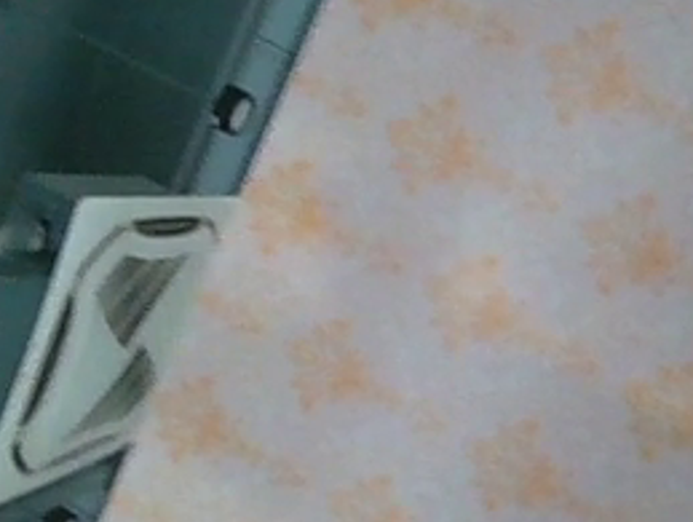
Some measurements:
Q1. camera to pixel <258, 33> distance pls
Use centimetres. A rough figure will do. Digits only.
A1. 353

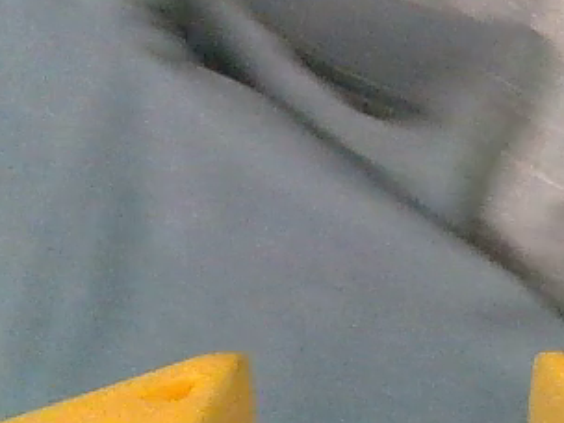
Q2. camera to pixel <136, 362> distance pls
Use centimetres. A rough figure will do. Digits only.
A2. 26

